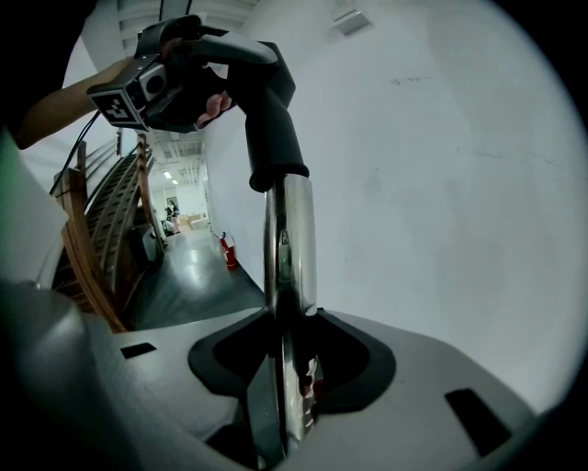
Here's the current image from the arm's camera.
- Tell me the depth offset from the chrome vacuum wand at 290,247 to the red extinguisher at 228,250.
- 1453 millimeters.
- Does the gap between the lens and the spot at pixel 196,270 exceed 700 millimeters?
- Yes.
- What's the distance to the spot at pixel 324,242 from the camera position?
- 433 millimeters.
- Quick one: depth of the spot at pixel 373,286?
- 324 millimeters.
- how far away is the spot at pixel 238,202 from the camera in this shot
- 1079 millimeters.
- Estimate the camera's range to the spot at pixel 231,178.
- 1124 millimeters.
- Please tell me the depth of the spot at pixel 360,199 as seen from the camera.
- 303 millimeters.
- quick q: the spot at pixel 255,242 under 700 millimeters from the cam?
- No.
